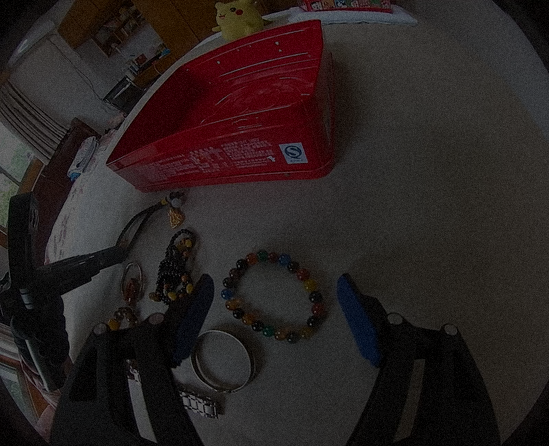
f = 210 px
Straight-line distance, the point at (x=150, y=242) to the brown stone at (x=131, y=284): 50 mm.
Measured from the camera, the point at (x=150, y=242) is 194 mm away.
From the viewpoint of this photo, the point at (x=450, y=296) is 90 mm away.
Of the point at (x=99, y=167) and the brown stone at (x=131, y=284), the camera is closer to the brown stone at (x=131, y=284).
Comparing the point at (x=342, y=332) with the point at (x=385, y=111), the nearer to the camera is the point at (x=342, y=332).
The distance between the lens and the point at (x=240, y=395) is 108 mm.
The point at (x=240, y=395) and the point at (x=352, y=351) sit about 82 mm from each other.
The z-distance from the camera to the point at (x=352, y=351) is 100 mm.
